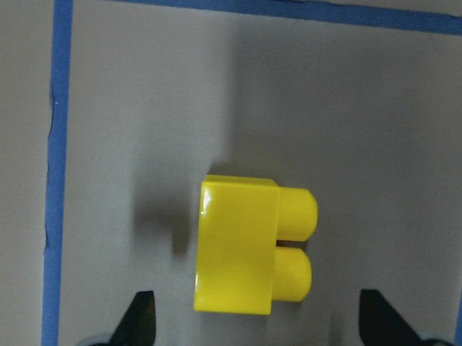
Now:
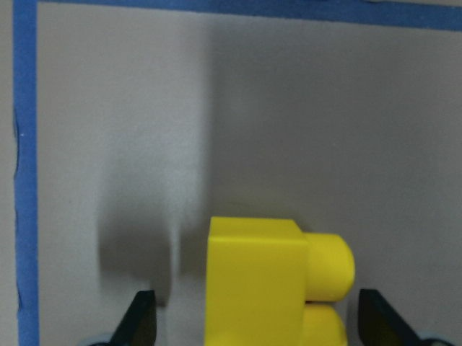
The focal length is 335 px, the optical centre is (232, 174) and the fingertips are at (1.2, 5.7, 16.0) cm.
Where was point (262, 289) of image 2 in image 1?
[242, 225]
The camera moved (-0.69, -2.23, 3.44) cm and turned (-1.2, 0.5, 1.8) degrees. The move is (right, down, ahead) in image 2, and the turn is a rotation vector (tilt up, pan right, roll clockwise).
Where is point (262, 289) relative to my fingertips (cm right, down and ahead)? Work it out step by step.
In image 1: (242, 225)
Lens distortion: small
Corrected for the turn = (242, 225) rotated by (1.2, -0.5, -1.8) degrees = (241, 218)
Parallax in y = 218 − 289 = -71 px
Pixels from centre = 218 − 174 = 44 px
Depth = (focal length × move down − pixels from centre × move ahead) ÷ parallax = (335 × (-2.23) − 44 × 3.44) ÷ (-71) = (-747.05 − 151.36) ÷ (-71) = -898.41 ÷ (-71) = 12.7 cm
Right of the camera = (x − centre x) × depth ÷ focal length = (262 − 232) × 12.7 ÷ 335 = 1.1 cm
Down from the camera = (y − centre y) × depth ÷ focal length = (289 − 174) × 12.7 ÷ 335 = 4.4 cm
From the fingertips = (right, down, depth) − fingertips = (1.1, 4.4, 12.7) − (1.2, 5.7, 16.0) = (-0.1, -1.3, -3.3) cm
Between the fingers? maybe
